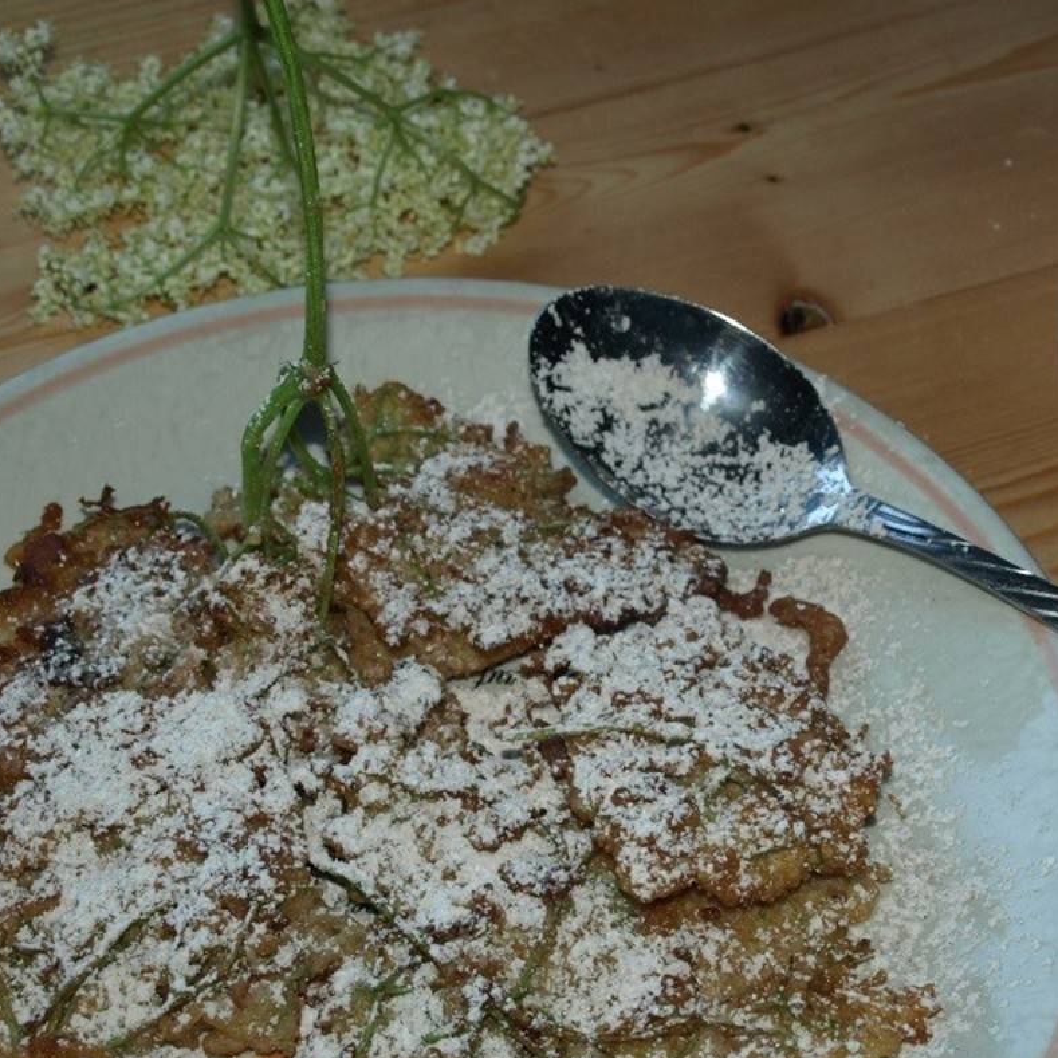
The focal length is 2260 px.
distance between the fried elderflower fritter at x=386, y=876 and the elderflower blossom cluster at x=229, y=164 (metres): 0.18
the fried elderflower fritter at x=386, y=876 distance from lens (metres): 0.38
